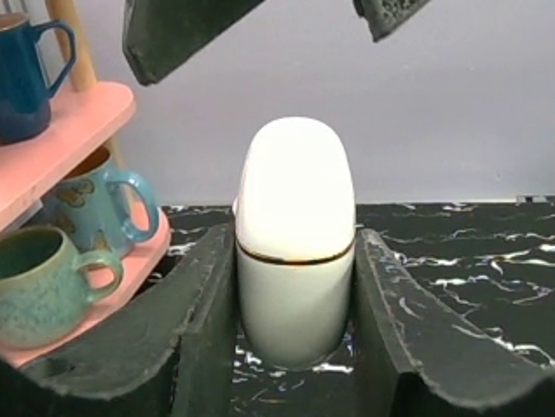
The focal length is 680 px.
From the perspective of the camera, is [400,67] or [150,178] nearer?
[400,67]

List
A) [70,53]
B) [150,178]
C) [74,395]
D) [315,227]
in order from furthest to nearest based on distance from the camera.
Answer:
[150,178], [70,53], [315,227], [74,395]

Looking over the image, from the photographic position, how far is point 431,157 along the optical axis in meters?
0.87

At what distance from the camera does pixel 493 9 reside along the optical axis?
76.1cm

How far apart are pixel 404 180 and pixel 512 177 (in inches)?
5.44

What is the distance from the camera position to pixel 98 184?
2.347ft

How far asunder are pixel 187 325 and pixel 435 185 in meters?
0.83

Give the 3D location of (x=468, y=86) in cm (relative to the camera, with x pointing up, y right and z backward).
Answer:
(14.9, 23.3, -81.3)

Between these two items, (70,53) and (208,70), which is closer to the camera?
(70,53)

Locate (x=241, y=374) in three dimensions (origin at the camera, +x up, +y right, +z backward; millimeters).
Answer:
(-150, -32, -631)

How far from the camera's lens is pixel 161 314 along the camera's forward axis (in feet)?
0.32

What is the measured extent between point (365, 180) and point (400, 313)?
32.18 inches

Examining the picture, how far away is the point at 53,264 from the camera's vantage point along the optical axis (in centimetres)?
63.1

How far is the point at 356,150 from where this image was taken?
887 millimetres

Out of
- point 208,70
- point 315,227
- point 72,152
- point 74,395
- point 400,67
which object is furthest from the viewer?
point 208,70

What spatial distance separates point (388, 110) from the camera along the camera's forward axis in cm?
84.9

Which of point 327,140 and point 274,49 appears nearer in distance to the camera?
point 327,140

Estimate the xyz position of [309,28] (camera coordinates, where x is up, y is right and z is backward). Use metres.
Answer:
(0.220, 0.040, -0.817)

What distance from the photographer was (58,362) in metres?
0.08

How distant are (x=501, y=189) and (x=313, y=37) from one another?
1.027 feet

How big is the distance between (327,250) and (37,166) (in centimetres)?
54.7

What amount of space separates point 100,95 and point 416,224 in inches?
15.36

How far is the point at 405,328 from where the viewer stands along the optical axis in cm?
9.1
